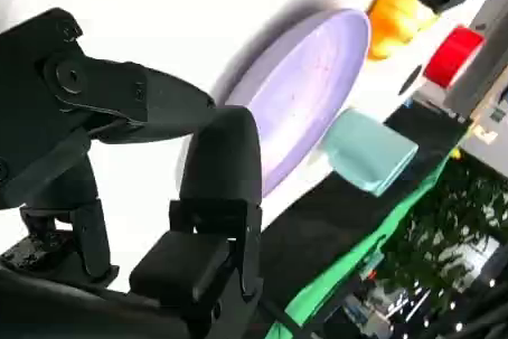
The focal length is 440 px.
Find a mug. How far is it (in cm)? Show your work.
Location: (372, 149)
Endpoints: (347, 180), (384, 124)
Size in pixels = √((384 - 347)² + (180 - 124)²) = 67 px
Actual size ≈ 8.4 cm
Distance = focal length × actual size / size in pixels = 440 × 8.4 / 67 = 55.2 cm
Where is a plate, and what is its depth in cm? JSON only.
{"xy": [310, 72], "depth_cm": 37.7}
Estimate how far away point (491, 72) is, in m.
1.978
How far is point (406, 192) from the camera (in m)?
1.045
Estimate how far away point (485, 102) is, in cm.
198.6
